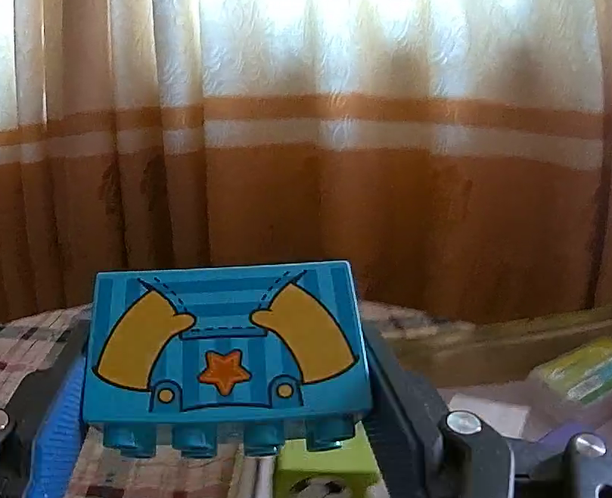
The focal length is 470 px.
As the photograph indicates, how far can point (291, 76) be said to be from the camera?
0.592 metres

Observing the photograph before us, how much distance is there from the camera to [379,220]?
580 millimetres

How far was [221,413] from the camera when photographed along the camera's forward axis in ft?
0.299

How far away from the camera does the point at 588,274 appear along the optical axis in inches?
19.45

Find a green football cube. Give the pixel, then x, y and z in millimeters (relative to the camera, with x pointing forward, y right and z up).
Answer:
[321,486], at (172, 10, -96)

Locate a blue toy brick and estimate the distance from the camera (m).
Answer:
(227, 346), 0.100 m

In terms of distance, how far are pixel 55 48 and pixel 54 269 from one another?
387 millimetres

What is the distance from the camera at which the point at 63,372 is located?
8.5 cm

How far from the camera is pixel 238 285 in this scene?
0.108 meters

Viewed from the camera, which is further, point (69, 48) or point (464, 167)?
point (69, 48)

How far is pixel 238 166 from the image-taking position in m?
0.594

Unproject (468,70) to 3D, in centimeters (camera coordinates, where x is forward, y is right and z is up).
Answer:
(48.8, 19.5, 19.9)

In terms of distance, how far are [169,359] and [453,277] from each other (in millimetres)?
506

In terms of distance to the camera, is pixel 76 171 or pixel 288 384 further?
pixel 76 171

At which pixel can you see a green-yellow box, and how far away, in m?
(598, 368), 0.240 m

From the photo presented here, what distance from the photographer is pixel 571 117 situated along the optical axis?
47.6 cm

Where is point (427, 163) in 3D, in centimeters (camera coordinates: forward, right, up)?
(54.7, 15.0, 10.1)

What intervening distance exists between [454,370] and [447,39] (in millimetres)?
370

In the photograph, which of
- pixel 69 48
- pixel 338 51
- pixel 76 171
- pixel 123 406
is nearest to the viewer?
pixel 123 406

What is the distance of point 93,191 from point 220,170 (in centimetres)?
21.4
